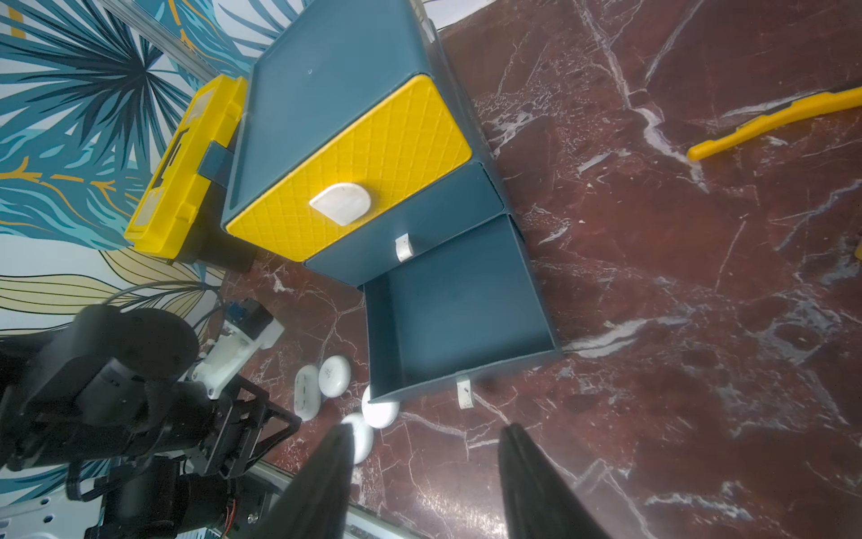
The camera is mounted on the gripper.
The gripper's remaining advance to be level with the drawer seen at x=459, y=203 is 19 cm.
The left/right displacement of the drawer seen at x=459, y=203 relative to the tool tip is 3 cm to the right.
